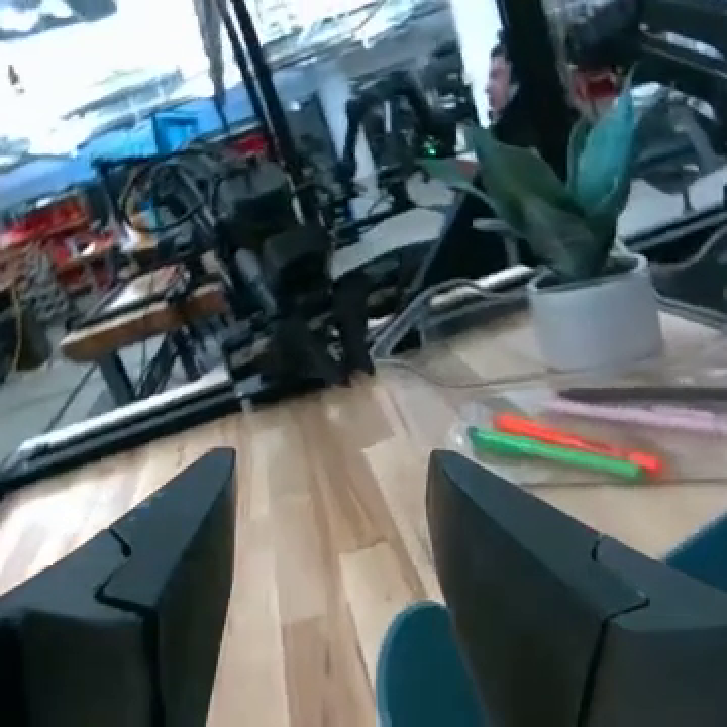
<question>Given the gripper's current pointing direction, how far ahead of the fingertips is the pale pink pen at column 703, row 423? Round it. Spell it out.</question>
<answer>Thirty centimetres</answer>
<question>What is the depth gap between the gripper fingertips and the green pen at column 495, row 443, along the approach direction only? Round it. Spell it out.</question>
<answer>Thirty-five centimetres</answer>
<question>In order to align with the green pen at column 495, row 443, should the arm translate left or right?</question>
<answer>Right</answer>
